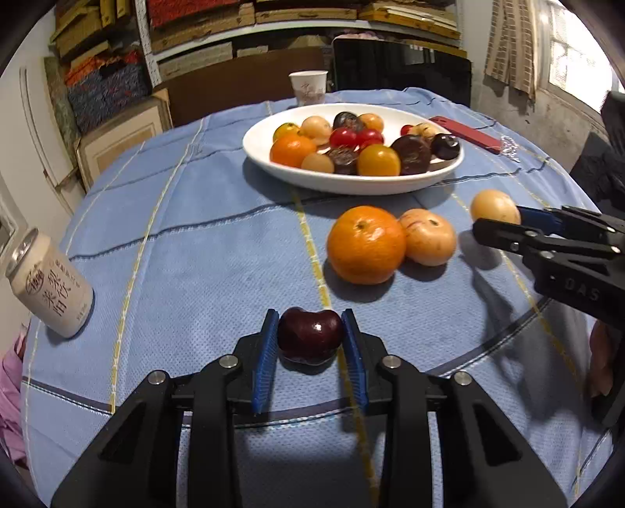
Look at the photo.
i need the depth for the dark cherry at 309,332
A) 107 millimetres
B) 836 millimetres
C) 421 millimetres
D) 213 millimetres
A) 107 millimetres
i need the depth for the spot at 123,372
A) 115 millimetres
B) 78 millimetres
A) 115 millimetres
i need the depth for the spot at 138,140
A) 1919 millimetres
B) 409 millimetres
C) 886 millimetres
C) 886 millimetres
